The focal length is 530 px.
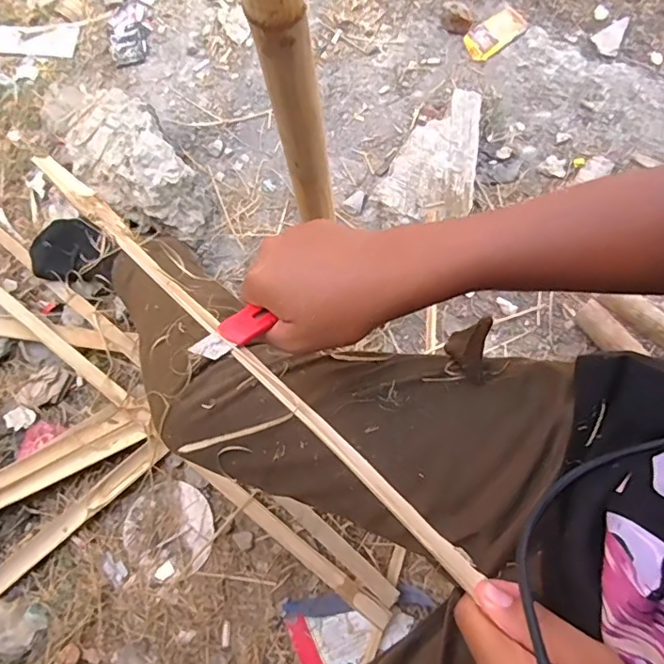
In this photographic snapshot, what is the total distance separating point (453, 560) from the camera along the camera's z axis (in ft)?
1.010

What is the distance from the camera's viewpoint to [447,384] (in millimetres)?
394

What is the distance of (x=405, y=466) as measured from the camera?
0.381 metres

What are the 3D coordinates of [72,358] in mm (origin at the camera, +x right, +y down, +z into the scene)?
(-372, 39, 763)

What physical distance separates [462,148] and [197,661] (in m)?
0.786

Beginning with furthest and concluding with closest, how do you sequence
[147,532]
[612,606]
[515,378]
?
[147,532], [515,378], [612,606]

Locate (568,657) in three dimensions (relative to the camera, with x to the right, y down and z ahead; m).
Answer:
(0.118, 0.163, 0.265)

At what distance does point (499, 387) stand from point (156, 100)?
855mm

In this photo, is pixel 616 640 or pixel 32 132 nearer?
pixel 616 640

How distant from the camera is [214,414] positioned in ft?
1.408

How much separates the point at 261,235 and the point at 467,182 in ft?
1.067

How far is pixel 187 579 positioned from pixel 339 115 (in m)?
0.759

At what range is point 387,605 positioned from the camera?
62.6 cm

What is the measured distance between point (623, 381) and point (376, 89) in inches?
28.93

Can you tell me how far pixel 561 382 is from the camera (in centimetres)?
37.9

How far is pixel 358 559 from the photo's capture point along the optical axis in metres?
0.643

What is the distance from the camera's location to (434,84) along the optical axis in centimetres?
91.6

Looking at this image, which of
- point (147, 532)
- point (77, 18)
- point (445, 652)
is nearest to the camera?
point (445, 652)

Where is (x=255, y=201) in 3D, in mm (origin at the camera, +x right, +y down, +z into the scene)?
(-126, -214, 873)

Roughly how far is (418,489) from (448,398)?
0.224 feet

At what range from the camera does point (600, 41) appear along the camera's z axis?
893 millimetres

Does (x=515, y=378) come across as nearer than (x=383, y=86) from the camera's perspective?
Yes

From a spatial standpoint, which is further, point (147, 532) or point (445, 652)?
point (147, 532)
